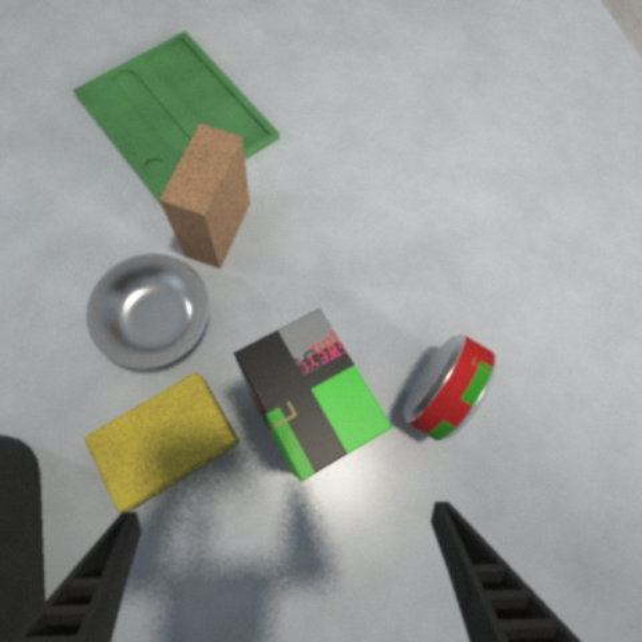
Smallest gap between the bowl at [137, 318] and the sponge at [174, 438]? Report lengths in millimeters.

19 mm

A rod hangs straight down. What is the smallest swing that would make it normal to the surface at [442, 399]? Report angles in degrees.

33 deg

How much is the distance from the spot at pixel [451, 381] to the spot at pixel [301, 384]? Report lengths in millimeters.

143 mm

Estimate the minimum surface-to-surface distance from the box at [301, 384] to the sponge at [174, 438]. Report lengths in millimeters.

27 mm

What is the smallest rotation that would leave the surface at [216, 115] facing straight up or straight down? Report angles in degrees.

0 deg

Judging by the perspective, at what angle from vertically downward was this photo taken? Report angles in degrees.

19 deg

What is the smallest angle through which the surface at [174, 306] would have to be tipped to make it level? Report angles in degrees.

0 deg

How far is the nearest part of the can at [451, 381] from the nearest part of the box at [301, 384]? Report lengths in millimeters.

47 mm

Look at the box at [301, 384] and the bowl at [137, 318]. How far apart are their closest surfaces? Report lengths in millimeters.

64 mm

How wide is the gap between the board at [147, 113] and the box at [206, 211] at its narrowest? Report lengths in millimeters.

15 mm

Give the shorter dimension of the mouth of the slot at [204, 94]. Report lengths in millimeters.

53 mm

